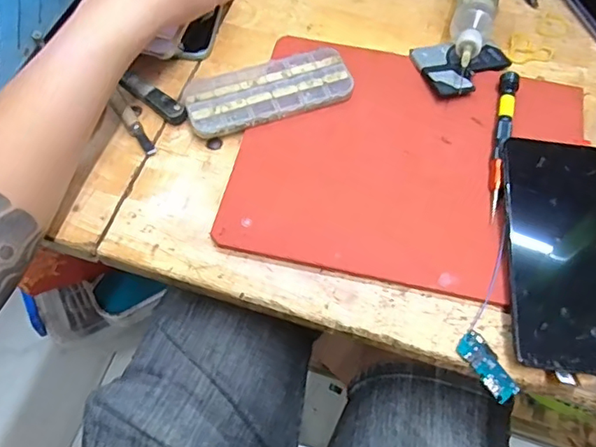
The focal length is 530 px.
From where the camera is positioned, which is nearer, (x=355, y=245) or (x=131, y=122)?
(x=355, y=245)

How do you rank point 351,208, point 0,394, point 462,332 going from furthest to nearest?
point 0,394
point 351,208
point 462,332

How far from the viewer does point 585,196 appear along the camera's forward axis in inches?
14.21

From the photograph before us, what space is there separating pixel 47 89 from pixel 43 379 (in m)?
0.932

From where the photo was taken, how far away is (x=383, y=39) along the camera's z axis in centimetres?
45.7

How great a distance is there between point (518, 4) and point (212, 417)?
438mm

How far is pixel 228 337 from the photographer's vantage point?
42.1cm

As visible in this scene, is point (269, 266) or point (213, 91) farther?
point (213, 91)

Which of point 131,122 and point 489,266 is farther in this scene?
point 131,122

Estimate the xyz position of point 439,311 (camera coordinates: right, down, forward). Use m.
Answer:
(0.092, 0.057, 0.343)

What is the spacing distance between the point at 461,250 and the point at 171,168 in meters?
0.216

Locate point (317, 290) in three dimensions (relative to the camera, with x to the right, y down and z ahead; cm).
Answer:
(1.3, 4.4, 35.0)

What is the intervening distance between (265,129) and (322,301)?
140mm

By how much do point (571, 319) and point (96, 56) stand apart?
0.338 m

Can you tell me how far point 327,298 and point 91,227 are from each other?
171mm

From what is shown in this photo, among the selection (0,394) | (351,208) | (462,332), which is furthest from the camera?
(0,394)

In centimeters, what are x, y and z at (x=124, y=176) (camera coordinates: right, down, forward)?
(-12.7, -3.4, 39.1)

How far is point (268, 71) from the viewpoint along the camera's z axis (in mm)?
420

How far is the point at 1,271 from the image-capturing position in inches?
12.16

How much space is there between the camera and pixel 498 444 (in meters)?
0.475

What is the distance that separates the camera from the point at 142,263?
361 millimetres

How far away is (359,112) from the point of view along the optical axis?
0.408 metres

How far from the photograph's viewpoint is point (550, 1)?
0.476 metres
